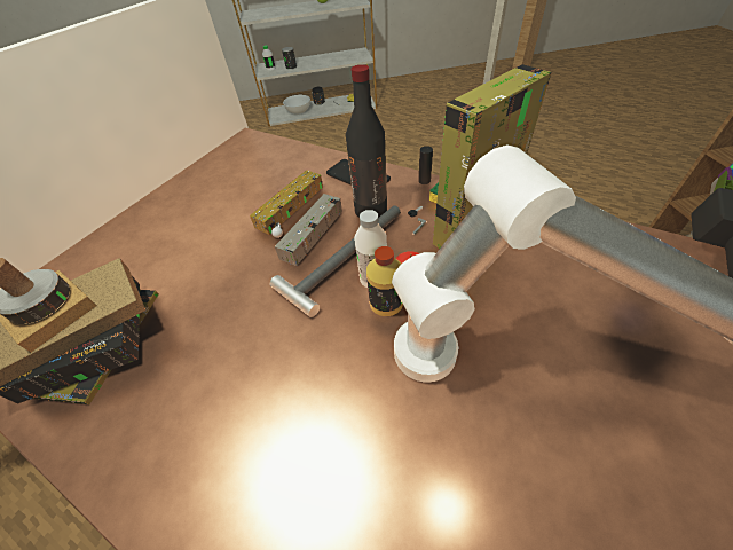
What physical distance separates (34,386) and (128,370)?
12.2 centimetres

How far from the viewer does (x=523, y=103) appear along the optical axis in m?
0.556

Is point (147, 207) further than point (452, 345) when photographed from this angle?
Yes

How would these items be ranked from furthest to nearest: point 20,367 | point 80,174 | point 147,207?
point 147,207 > point 80,174 > point 20,367

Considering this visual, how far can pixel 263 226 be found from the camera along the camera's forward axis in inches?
30.51

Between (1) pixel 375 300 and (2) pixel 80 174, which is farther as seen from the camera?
(2) pixel 80 174

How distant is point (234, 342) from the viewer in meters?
0.616

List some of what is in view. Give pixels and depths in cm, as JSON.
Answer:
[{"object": "box", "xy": [481, 132], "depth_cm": 52.2}, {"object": "cylinder", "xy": [425, 165], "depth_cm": 82.8}, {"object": "bottle", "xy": [368, 242], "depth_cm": 58.4}, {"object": "hammer", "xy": [322, 272], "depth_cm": 67.6}]

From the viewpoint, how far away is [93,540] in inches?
38.54

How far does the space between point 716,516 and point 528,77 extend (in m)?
0.626

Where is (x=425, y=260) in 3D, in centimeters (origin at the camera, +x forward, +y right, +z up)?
(44.6, 7.4, 1.8)

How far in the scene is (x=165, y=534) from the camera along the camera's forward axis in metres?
0.442

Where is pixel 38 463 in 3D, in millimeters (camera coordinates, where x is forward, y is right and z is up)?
(508, -470, -270)

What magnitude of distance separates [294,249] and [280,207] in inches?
5.61

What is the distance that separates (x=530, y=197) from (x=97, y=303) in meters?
0.651

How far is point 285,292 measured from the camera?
65.0cm

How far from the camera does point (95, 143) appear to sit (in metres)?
0.785

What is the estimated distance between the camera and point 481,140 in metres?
0.534
